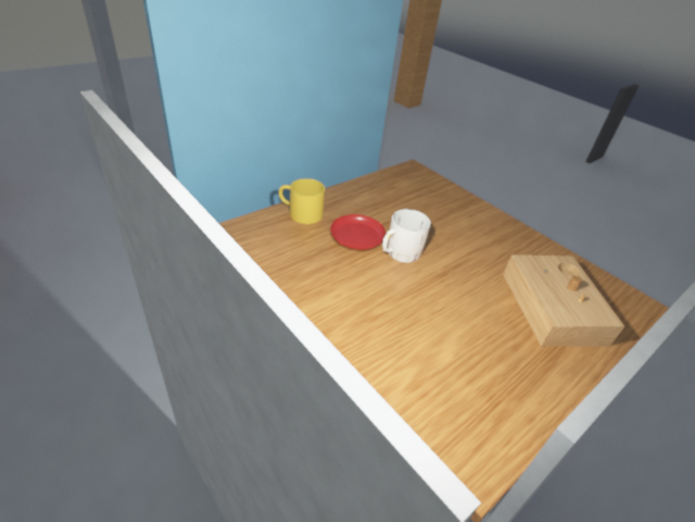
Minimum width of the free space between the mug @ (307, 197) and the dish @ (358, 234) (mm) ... 47 mm
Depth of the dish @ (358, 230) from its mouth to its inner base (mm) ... 17 mm
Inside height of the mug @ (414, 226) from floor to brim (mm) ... 92 mm
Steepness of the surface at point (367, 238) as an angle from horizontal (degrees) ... 0°
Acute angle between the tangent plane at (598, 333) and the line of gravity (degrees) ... 0°
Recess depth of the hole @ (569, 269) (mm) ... 19 mm
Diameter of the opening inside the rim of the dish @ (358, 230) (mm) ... 137 mm
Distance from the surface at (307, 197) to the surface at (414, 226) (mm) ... 273 mm
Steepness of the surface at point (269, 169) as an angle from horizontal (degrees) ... 90°
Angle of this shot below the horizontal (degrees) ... 40°
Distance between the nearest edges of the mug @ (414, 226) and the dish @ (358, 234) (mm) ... 11 mm
